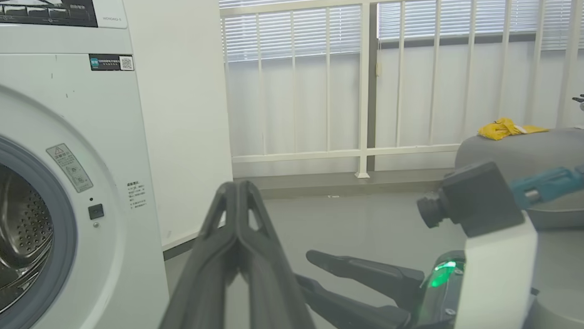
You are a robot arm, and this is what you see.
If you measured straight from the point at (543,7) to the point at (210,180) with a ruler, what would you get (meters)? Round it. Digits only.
2.2
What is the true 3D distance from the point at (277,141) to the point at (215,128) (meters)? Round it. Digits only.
0.8
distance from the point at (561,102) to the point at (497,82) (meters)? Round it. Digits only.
0.4
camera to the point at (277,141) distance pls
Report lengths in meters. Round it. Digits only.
2.1
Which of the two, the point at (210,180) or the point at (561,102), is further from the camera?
point at (561,102)
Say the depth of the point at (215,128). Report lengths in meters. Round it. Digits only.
1.3
